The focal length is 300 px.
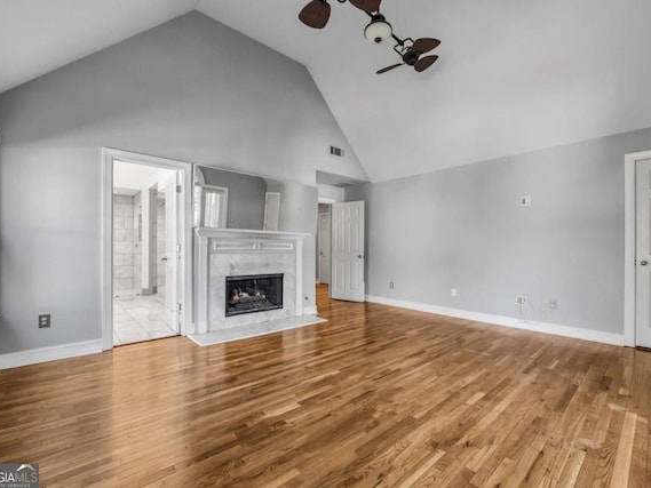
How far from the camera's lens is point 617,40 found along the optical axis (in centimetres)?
300

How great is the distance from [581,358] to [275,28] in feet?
18.2

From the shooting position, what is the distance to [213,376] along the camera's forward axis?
2.70 meters

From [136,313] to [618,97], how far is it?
7316 mm

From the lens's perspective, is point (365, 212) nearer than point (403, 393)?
No

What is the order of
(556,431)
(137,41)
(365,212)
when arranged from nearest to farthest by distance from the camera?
(556,431)
(137,41)
(365,212)

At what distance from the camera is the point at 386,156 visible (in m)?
5.71

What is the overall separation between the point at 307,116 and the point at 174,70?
2.09 m

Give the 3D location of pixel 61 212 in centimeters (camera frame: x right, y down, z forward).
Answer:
(-264, -32, 311)

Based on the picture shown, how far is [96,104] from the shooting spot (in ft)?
10.7

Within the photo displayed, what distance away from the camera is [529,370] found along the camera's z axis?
2.85 metres

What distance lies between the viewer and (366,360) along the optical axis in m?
3.07

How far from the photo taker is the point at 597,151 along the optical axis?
377 cm

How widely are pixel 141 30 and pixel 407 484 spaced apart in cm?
483

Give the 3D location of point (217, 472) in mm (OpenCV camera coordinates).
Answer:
(-538, 1149, 1540)

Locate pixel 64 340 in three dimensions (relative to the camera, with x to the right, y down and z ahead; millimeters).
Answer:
(-2611, 965, 3110)

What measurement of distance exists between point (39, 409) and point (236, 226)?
2.60 metres

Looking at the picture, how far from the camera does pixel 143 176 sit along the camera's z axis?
6889mm

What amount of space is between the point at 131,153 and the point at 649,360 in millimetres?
6024

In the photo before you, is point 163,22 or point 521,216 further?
point 521,216

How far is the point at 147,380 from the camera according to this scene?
8.66 ft

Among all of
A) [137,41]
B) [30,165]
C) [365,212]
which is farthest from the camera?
[365,212]

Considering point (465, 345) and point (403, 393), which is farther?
point (465, 345)
